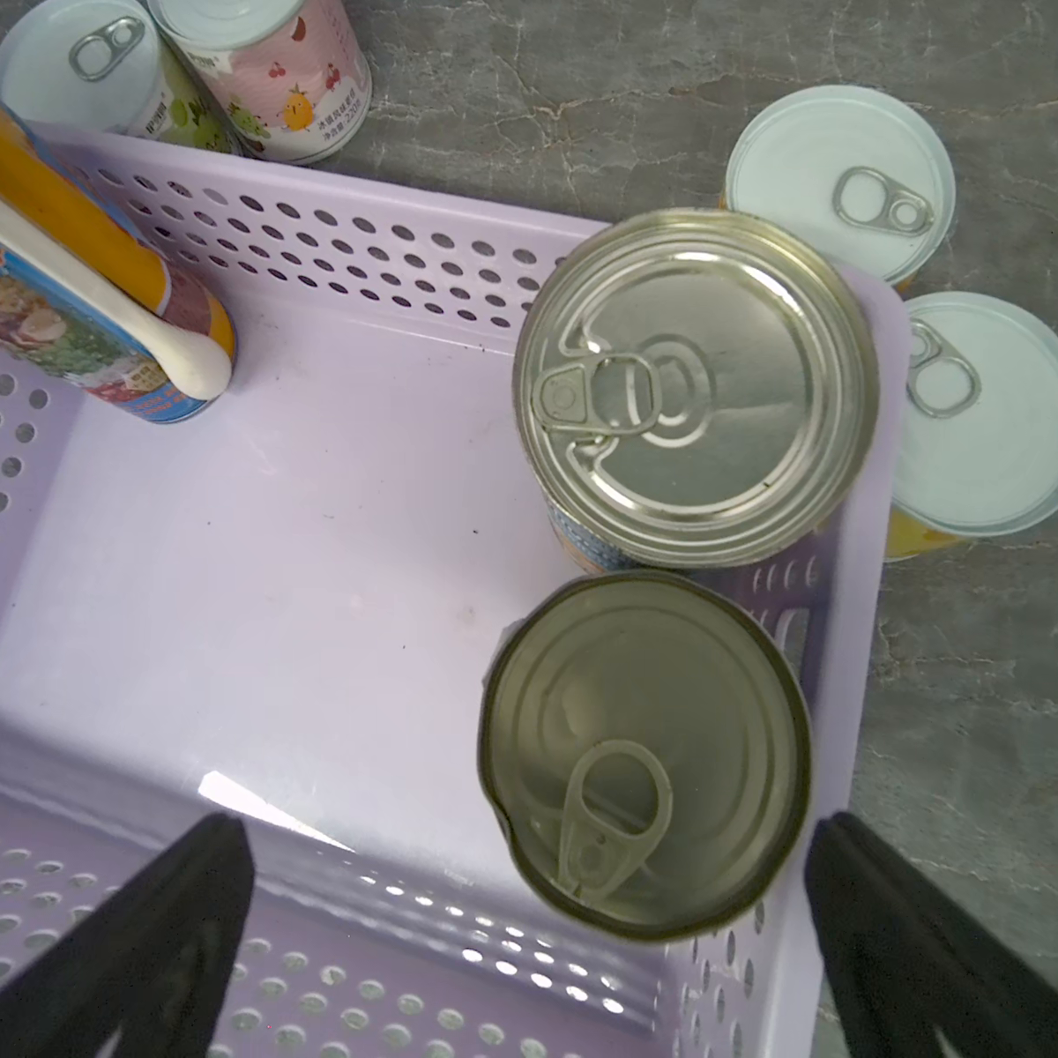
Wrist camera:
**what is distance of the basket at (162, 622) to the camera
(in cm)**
25.9 cm

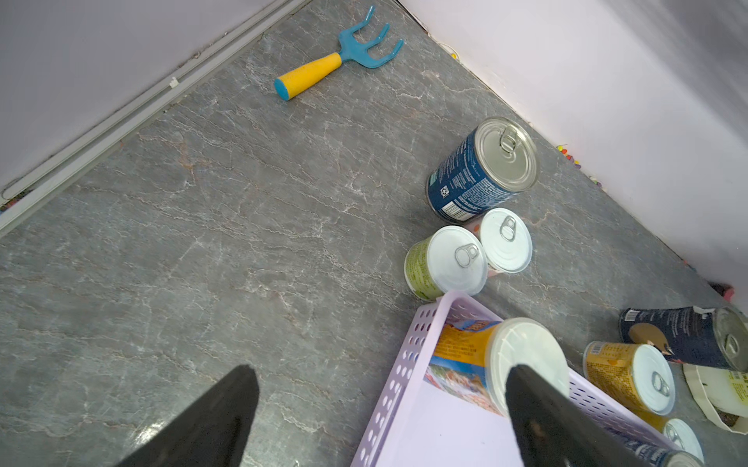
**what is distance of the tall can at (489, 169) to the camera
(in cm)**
27.0 cm

